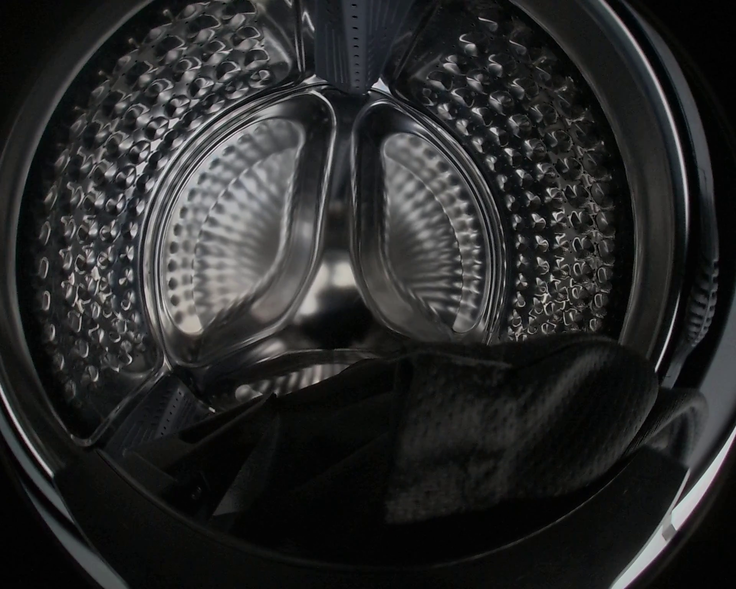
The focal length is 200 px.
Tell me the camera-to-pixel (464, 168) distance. 18.3 cm.
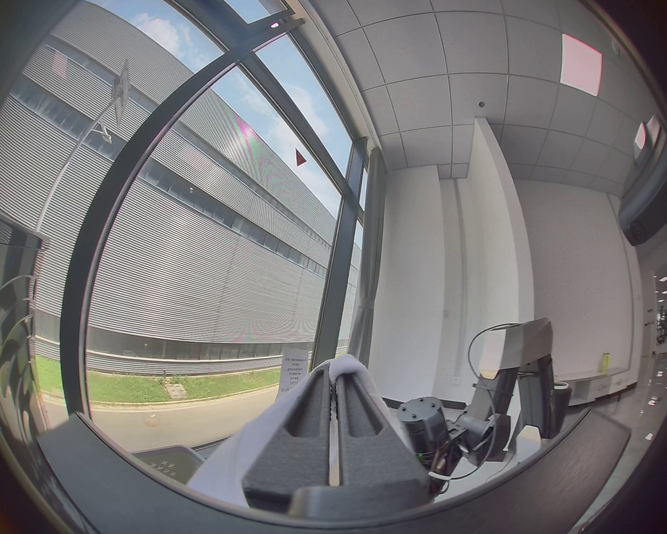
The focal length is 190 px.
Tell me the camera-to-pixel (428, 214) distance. 189.4 cm.
